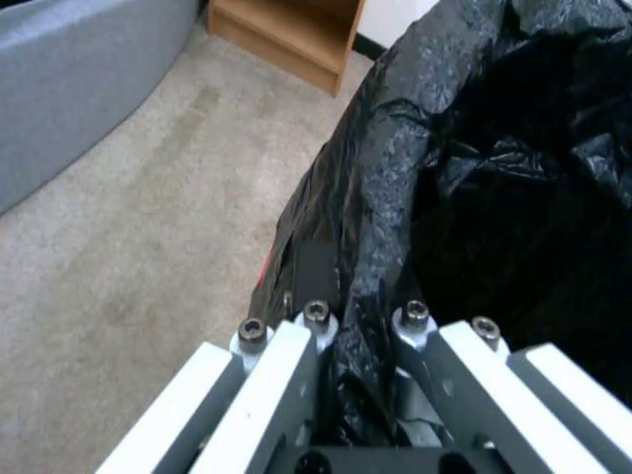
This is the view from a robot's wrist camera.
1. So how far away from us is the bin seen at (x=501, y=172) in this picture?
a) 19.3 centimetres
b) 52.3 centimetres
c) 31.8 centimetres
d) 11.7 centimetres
a
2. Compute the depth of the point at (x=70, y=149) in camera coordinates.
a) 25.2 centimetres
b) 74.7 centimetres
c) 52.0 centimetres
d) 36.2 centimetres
c
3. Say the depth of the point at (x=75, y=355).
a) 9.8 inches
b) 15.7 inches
b
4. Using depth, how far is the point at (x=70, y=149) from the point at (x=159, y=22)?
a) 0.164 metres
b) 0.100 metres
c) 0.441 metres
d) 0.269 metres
d
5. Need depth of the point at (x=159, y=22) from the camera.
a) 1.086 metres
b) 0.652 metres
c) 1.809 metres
b
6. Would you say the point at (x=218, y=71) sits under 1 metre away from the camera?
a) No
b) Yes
b
